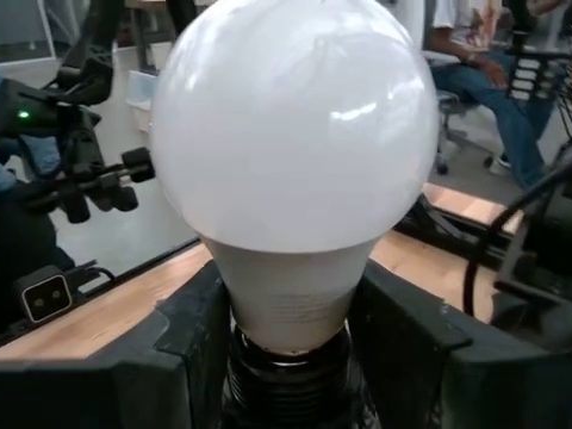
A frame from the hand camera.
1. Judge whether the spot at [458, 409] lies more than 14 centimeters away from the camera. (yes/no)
No.
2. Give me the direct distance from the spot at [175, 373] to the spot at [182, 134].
Close to 3.6 centimeters.
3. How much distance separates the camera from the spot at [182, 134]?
I'd say 6.1 centimeters.
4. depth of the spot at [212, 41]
I'd estimate 6.0 centimeters.
